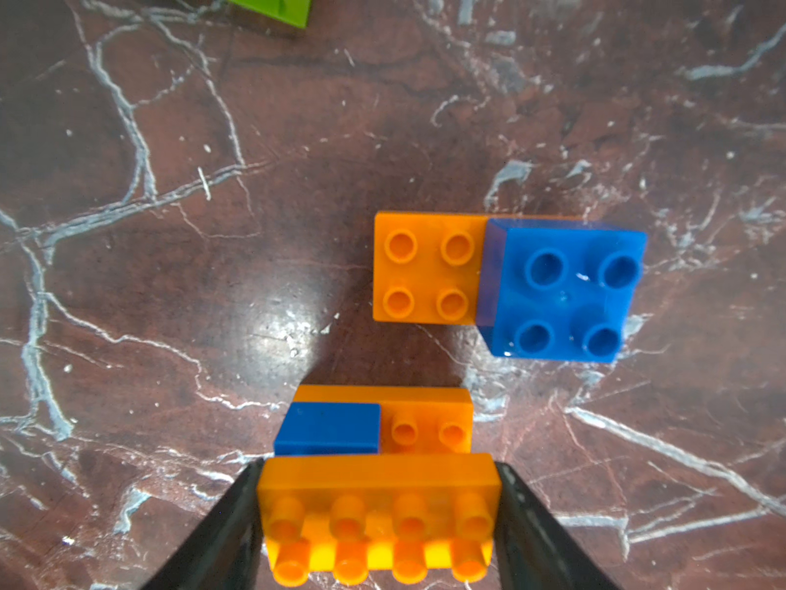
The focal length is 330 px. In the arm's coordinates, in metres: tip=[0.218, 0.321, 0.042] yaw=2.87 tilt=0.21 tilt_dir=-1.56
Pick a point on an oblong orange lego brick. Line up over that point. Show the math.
Oblong orange lego brick: pixel (375, 472)
Going straight down, the gripper lands at: (378, 479)
Error right in the picture ≈ 0.000 m
Error up in the picture ≈ 0.008 m
Picture right, in the arm's axes = (cos(yaw), sin(yaw)) = (cos(2.87), sin(2.87)) = (-0.963, 0.268)
Picture up, in the arm's axes = (-sin(yaw), cos(yaw)) = (-0.268, -0.963)
Move = error right × picture right + error up × picture up = 0.000 × (-0.963, 0.268) + 0.008 × (-0.268, -0.963) = (-0.002, -0.008) m
Goal = tip + move = (0.218, 0.321) + (-0.002, -0.008) = (0.216, 0.313) m
Distance to move = √((-0.002)² + (-0.008)²) = 0.008 m
Lined up before the move (within 0.02 m)? 0.008 < 0.02, so yes
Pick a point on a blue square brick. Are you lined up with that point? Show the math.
Blue square brick: pixel (510, 286)
Going straight down, the gripper lands at: (378, 479)
Error right in the picture ≈ 0.032 m
Error up in the picture ≈ 0.053 m
Picture right, in the arm's axes = (cos(yaw), sin(yaw)) = (cos(2.87), sin(2.87)) = (-0.963, 0.268)
Picture up, in the arm's axes = (-sin(yaw), cos(yaw)) = (-0.268, -0.963)
Move = error right × picture right + error up × picture up = 0.032 × (-0.963, 0.268) + 0.053 × (-0.268, -0.963) = (-0.045, -0.042) m
Goal = tip + move = (0.218, 0.321) + (-0.045, -0.042) = (0.173, 0.279) m
Distance to move = √((-0.045)² + (-0.042)²) = 0.062 m
Lined up (within 0.02 m)? 0.062 ≥ 0.02, so no
